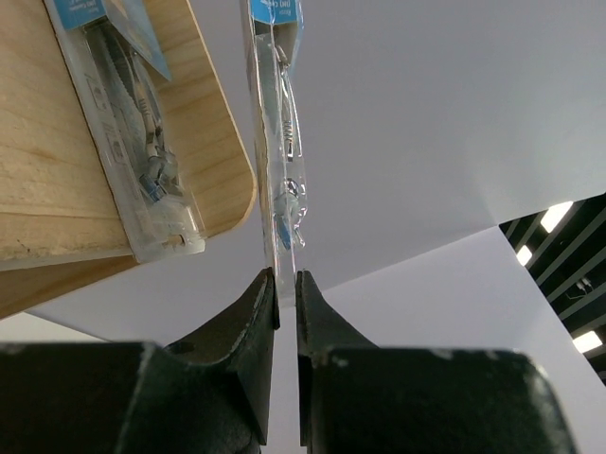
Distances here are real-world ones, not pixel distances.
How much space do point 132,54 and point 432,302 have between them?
2.675ft

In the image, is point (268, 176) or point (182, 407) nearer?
point (182, 407)

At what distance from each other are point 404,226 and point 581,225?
2.259 m

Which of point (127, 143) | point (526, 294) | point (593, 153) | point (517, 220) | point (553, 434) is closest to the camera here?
point (553, 434)

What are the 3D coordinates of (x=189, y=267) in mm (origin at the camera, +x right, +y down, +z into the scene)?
(-200, 65, 669)

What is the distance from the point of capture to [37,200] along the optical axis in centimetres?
11.9

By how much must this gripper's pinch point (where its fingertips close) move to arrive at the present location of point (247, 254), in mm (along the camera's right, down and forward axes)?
(-94, 27, 544)

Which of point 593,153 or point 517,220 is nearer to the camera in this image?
point 593,153

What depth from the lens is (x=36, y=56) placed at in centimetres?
15.0

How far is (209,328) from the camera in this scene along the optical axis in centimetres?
8.5

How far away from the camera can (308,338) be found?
0.078 m

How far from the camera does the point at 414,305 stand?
2.868 feet

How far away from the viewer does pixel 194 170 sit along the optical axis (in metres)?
0.275

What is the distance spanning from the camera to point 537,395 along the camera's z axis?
0.104 feet

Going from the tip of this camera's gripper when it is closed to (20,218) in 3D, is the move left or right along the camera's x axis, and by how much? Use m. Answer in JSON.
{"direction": "left", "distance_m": 0.078}

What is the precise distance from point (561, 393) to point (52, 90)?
3.070 ft

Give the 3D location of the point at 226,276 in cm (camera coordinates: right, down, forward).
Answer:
(-14.7, 9.0, 73.7)

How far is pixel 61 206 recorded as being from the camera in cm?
13.0

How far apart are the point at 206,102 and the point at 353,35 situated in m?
0.206

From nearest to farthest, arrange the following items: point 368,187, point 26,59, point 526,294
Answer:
point 26,59, point 368,187, point 526,294

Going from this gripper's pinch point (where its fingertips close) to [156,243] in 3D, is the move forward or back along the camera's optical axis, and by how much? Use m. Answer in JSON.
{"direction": "forward", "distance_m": 0.044}

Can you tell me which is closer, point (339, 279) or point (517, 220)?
point (339, 279)

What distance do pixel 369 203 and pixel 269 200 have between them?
0.554 meters

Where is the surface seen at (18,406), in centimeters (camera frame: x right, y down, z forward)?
(-2.3, 1.4, 3.0)

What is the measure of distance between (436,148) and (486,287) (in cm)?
43.4

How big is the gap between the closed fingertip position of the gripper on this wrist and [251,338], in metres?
0.069

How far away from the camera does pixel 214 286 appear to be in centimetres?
75.2
